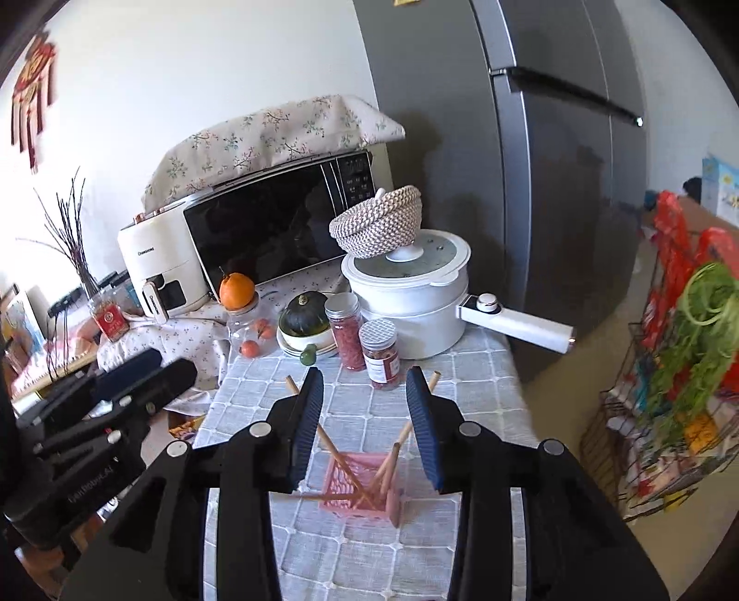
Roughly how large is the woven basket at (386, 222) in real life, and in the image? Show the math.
Actual size ≈ 16.5 cm
Edges: (336, 240), (421, 208)
Apparent size = √((421 − 336)² + (240 − 208)²) = 91 px
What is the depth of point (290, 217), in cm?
62.7
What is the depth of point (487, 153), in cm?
48.5
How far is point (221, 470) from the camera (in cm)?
6.3
